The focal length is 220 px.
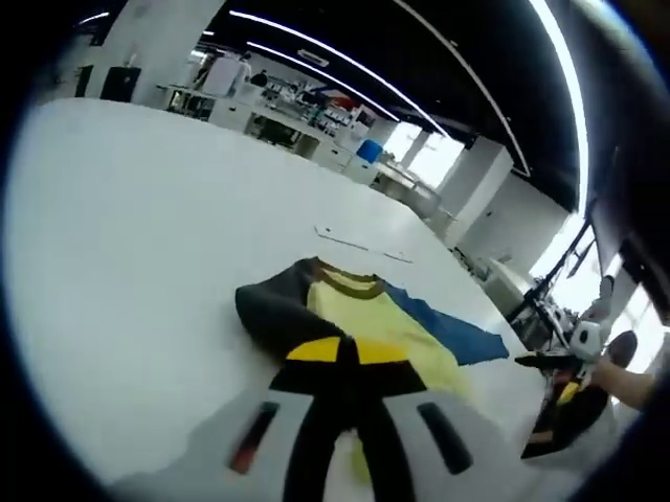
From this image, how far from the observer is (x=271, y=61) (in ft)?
14.544

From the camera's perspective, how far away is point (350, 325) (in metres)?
0.271

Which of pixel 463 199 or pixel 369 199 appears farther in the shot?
pixel 463 199

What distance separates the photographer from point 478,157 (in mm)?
3741

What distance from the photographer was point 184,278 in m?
0.199

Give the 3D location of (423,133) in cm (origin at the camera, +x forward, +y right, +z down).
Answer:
(583.6, 240.0, -338.2)

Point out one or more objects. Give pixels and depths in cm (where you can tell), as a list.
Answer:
- white table (147, 263)
- dark grey sleeve (274, 309): 18.0 cm
- blue sleeve (461, 337): 39.4 cm

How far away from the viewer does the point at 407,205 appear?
9.187ft

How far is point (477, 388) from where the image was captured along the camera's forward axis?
28.0 centimetres

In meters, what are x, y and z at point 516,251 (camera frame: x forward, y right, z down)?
(3.734, 3.747, 0.171)

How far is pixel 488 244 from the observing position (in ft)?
14.188

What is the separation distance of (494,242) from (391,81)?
14.677ft

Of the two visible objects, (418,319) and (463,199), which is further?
(463,199)

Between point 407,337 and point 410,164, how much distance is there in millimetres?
6550

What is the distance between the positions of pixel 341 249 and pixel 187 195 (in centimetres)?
31.6

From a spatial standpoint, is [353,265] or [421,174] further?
[421,174]

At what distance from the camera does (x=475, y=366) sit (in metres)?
0.334

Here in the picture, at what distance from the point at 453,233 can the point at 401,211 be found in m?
3.763
